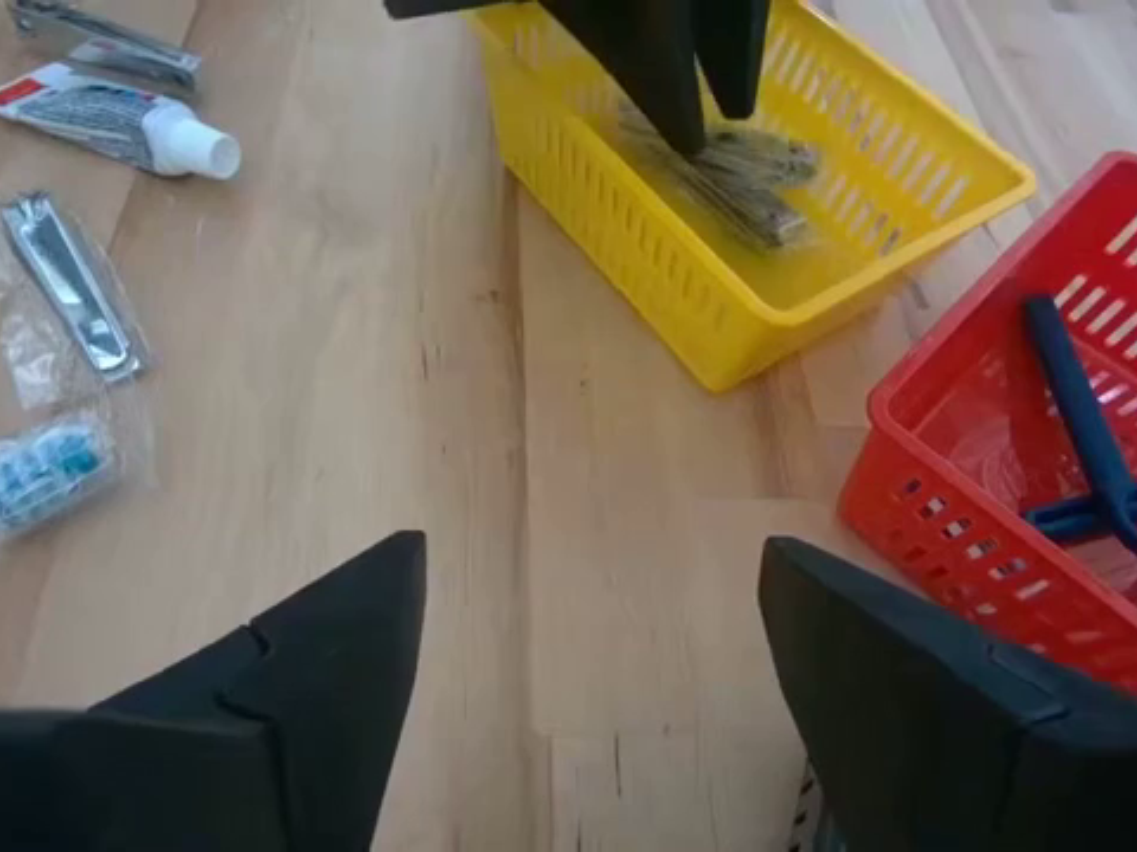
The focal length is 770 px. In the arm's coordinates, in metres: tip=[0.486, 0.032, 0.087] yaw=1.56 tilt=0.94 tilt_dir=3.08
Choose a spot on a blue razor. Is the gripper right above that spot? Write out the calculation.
Blue razor: pixel (1100, 462)
Spot straight below the gripper: (551, 716)
Gap right in the picture ≈ 0.158 m
Gap up in the picture ≈ 0.070 m
Picture right, in the arm's axes = (cos(yaw), sin(yaw)) = (cos(1.56), sin(1.56)) = (0.011, 1.000)
Picture up, in the arm's axes = (-sin(yaw), cos(yaw)) = (-1.000, 0.011)
Move = gap right × picture right + gap up × picture up = 0.158 × (0.011, 1.000) + 0.070 × (-1.000, 0.011) = (-0.068, 0.159) m
Target = tip + move = (0.486, 0.032) + (-0.068, 0.159) = (0.418, 0.191) m
Distance to move = √((-0.068)² + 0.159²) = 0.173 m
Lined up (within 0.02 m)? 0.173 ≥ 0.02, so no
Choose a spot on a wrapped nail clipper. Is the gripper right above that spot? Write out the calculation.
Wrapped nail clipper: pixel (67, 282)
Spot straight below the gripper: (551, 716)
Gap right in the picture ≈ -0.150 m
Gap up in the picture ≈ 0.121 m
Picture right, in the arm's axes = (cos(yaw), sin(yaw)) = (cos(1.56), sin(1.56)) = (0.011, 1.000)
Picture up, in the arm's axes = (-sin(yaw), cos(yaw)) = (-1.000, 0.011)
Move = gap right × picture right + gap up × picture up = -0.150 × (0.011, 1.000) + 0.121 × (-1.000, 0.011) = (-0.123, -0.149) m
Target = tip + move = (0.486, 0.032) + (-0.123, -0.149) = (0.363, -0.117) m
Distance to move = √((-0.123)² + (-0.149)²) = 0.193 m
Lined up (within 0.02 m)? 0.193 ≥ 0.02, so no
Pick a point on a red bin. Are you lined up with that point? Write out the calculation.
Red bin: pixel (1067, 427)
Spot straight below the gripper: (551, 716)
Gap right in the picture ≈ 0.158 m
Gap up in the picture ≈ 0.085 m
Picture right, in the arm's axes = (cos(yaw), sin(yaw)) = (cos(1.56), sin(1.56)) = (0.011, 1.000)
Picture up, in the arm's axes = (-sin(yaw), cos(yaw)) = (-1.000, 0.011)
Move = gap right × picture right + gap up × picture up = 0.158 × (0.011, 1.000) + 0.085 × (-1.000, 0.011) = (-0.083, 0.159) m
Target = tip + move = (0.486, 0.032) + (-0.083, 0.159) = (0.403, 0.191) m
Distance to move = √((-0.083)² + 0.159²) = 0.179 m
Lined up (within 0.02 m)? 0.179 ≥ 0.02, so no
